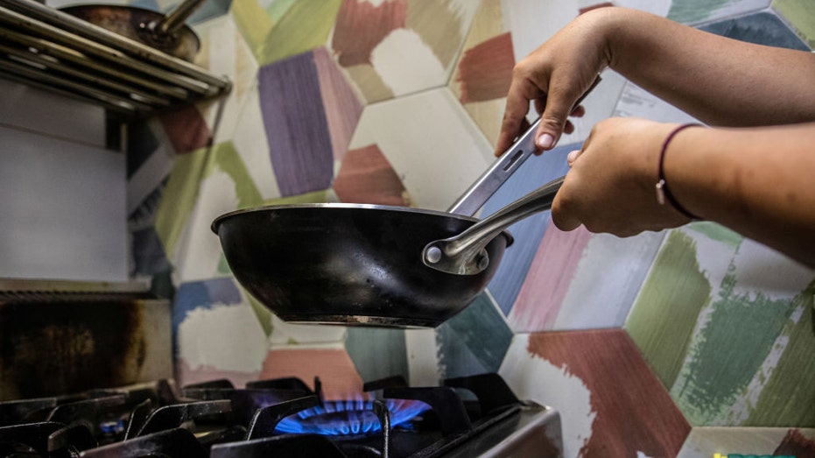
The z-distance from the camera to point (782, 188) is 525 millimetres.
From the lens, point (307, 251) is about 750 millimetres away.
Measured from the camera, the bracelet located at (661, 176) is 582 millimetres away.
The distance between the lens and point (715, 191) is 553 millimetres.
The Euclidean distance from the bracelet located at (661, 176) to point (307, 251) measures 336 millimetres.
The 3D distance between point (782, 188) and point (715, 191) comes to 44 millimetres.
